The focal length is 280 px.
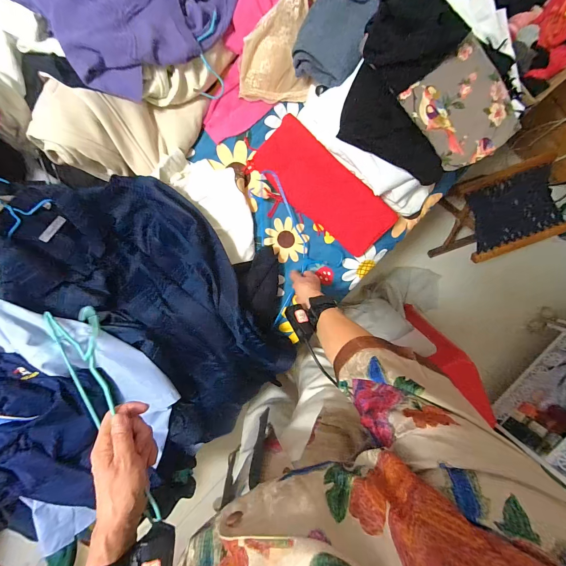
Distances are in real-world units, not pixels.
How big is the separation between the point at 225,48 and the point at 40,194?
46.5cm

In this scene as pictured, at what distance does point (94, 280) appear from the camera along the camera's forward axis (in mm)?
587

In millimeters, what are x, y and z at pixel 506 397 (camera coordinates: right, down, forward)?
(953, 490, 1193)

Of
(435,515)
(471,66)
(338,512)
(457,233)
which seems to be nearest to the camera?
(435,515)

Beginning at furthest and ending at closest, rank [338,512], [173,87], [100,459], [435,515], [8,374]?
[173,87] > [8,374] > [100,459] > [338,512] > [435,515]

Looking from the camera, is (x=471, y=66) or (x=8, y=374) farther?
(x=8, y=374)

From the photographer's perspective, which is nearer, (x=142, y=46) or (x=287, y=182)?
(x=142, y=46)

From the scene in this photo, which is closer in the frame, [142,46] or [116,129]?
[142,46]

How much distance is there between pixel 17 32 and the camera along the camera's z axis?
46.9 cm

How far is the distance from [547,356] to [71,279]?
5.623 ft

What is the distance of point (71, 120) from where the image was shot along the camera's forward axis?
50.1 cm

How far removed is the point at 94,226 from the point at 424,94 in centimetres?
65.9

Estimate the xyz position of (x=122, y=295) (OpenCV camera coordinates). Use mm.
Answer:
(-339, 26, 590)

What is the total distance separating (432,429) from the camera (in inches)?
9.44

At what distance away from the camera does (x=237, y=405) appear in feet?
2.300

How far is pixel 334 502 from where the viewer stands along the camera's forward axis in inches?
8.78

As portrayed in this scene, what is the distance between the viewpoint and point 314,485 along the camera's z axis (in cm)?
23.9

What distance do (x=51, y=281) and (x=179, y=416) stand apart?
15.57 inches

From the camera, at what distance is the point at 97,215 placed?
0.583m

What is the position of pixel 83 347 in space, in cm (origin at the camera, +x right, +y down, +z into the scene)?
(-36.6, 11.9, 51.2)

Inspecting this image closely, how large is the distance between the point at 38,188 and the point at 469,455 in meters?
0.729

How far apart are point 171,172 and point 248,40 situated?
0.303 meters

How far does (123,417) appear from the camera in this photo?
1.132ft
